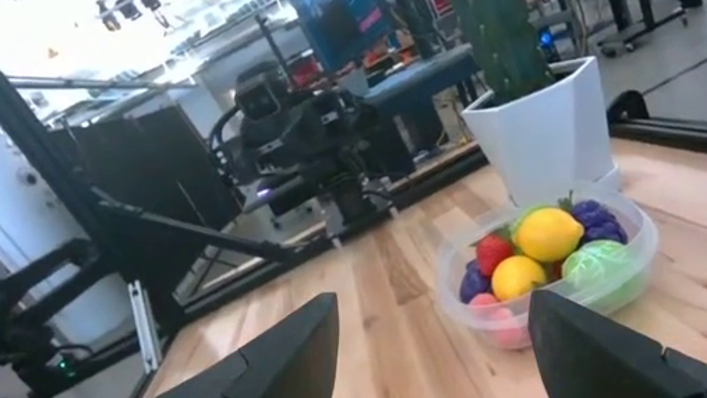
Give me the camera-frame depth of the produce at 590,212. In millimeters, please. 374 mm.
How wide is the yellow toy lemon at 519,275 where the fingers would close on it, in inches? 1.6 in.
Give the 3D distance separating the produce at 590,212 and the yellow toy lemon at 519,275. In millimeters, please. 84 mm.
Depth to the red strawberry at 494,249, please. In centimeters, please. 38.9 cm.
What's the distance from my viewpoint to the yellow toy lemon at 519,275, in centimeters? 35.4 cm.
